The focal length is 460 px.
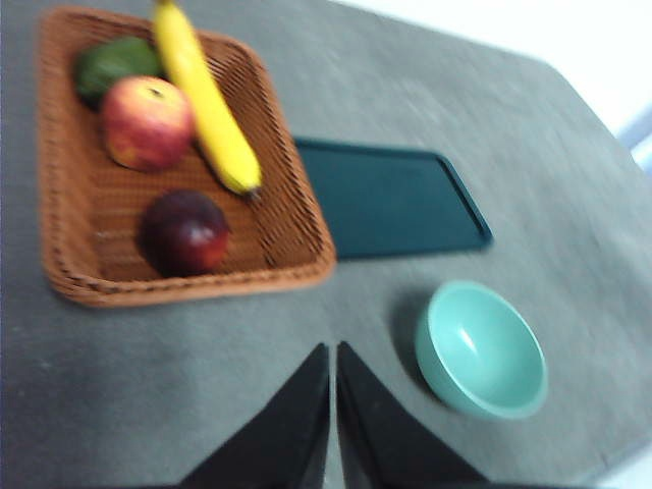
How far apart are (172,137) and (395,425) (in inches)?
13.20

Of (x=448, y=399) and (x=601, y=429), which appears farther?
(x=601, y=429)

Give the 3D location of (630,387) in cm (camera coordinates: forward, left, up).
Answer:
(53.6, -34.2, -16.5)

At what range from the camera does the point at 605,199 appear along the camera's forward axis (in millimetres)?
804

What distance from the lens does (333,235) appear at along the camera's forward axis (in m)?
0.461

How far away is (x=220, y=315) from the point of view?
36.3 centimetres

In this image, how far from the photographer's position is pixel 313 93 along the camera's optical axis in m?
0.599

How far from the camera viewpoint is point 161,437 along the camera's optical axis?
0.976 ft

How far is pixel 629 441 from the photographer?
48.5 cm

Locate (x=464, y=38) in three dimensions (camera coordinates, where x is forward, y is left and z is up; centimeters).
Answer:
(95.7, -26.8, 42.6)

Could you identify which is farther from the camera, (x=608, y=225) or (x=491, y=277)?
(x=608, y=225)

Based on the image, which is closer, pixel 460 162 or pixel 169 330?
pixel 169 330

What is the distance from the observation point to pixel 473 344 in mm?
453

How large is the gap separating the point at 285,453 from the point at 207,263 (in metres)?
0.273

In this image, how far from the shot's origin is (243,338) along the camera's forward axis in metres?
0.361

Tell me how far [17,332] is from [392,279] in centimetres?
31.4

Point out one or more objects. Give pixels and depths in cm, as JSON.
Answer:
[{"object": "green fruit", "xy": [113, 63], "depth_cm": 38.1}, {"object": "red-orange fruit", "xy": [146, 122], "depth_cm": 35.0}]

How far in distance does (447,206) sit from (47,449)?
470 millimetres
